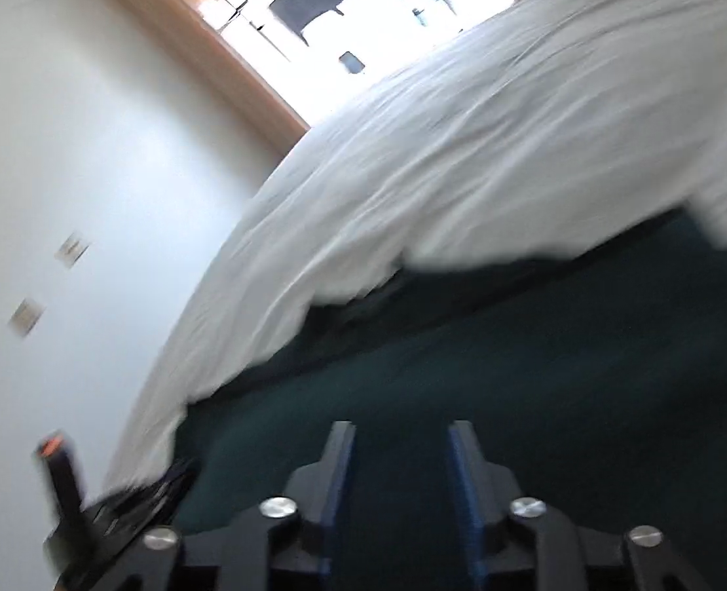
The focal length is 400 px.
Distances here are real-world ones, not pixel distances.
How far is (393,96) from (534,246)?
2.565ft

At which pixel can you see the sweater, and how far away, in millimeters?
(530,398), 160 millimeters

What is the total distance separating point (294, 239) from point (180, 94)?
6.942ft

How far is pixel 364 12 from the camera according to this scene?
2.13 m

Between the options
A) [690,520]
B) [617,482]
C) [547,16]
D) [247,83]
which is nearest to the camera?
[690,520]

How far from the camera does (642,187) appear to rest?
20.5cm

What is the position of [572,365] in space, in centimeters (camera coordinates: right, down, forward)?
(9.3, 3.1, 15.8)

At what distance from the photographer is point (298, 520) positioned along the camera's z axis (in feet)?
0.23

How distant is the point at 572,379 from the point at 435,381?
0.243 feet

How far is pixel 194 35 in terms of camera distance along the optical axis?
6.233ft

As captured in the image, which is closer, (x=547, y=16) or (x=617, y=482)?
(x=617, y=482)

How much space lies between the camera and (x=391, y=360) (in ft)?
0.79

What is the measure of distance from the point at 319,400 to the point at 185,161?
2094mm

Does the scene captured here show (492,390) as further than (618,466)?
Yes

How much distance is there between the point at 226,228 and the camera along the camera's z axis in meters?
2.05

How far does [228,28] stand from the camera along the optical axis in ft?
7.01

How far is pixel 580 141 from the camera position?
281mm

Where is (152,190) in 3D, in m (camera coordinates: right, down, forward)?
(-1.040, -0.523, 1.710)
